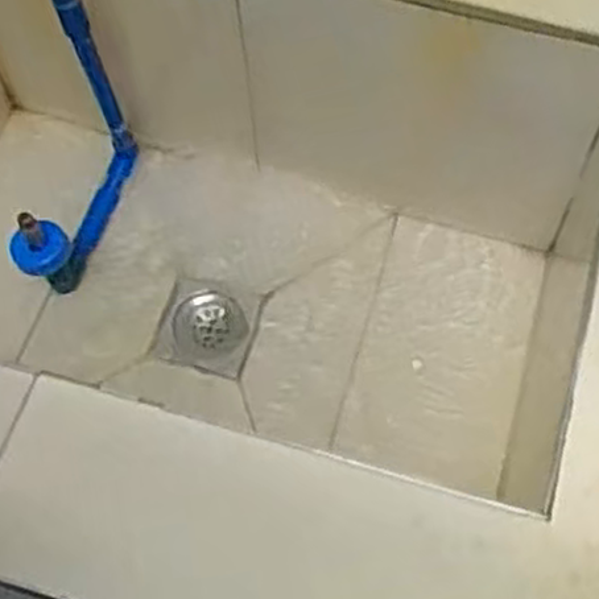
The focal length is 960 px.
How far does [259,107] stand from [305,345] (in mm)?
272

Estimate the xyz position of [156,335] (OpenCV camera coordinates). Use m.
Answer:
(-0.160, 0.039, 1.100)

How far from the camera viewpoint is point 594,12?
0.86 meters

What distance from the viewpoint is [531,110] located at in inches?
35.48

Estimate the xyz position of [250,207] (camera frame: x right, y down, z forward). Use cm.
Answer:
(-5.8, -11.0, 114.9)

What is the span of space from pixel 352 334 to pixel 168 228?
0.26m

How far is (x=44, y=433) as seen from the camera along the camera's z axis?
643 mm

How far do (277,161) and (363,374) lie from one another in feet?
0.89

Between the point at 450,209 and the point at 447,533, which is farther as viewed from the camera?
the point at 450,209

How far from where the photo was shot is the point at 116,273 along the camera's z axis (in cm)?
113.4

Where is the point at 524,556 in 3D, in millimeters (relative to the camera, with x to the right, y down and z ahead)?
(141, 160, 608)

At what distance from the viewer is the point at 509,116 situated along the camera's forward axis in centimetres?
92.6

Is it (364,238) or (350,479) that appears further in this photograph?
(364,238)

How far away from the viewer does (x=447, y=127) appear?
3.227 feet

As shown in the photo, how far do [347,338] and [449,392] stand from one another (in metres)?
0.13

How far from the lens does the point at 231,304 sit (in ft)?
3.66

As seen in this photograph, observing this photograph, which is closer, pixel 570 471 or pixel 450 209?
pixel 570 471

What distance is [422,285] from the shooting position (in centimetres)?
110.7

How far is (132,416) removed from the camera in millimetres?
651

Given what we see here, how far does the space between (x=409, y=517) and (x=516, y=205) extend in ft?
1.72

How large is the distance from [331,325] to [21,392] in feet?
1.65
